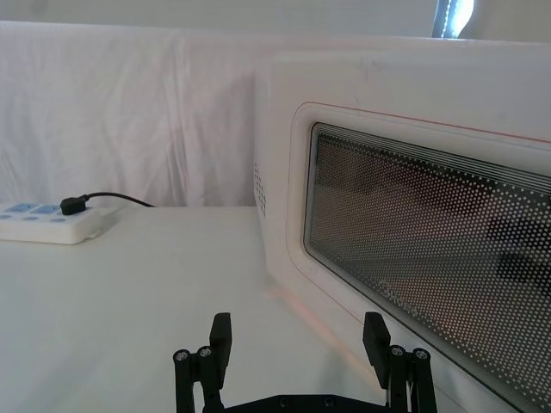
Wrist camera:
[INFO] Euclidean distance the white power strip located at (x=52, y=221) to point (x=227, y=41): 40.4 centimetres
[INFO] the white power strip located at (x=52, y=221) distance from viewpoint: 48.0 centimetres
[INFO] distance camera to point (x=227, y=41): 59.6 centimetres
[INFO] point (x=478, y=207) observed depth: 17.0 centimetres
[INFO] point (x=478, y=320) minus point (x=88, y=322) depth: -15.4 centimetres
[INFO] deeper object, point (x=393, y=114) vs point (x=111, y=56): point (x=111, y=56)
